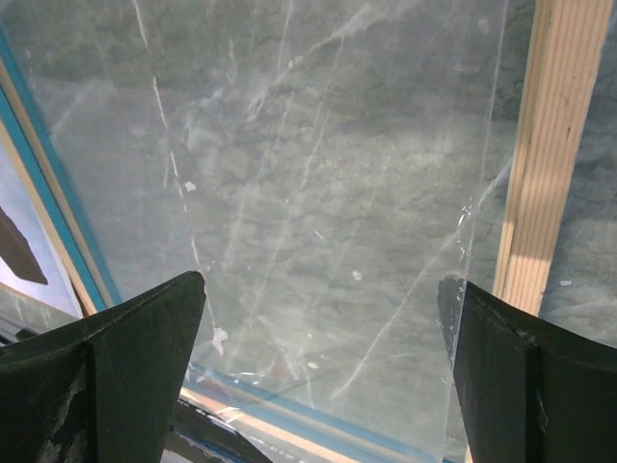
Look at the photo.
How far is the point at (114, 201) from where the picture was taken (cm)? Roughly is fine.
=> Somewhere near 30cm.
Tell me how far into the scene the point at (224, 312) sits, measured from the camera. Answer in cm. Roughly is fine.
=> Estimated at 30cm.
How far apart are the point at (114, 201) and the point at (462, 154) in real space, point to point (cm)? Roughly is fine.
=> approx 24cm
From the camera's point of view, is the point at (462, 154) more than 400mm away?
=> No.
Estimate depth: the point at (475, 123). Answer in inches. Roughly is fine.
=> Around 6in.
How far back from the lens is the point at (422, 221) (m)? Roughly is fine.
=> It's roughly 0.19m from the lens.
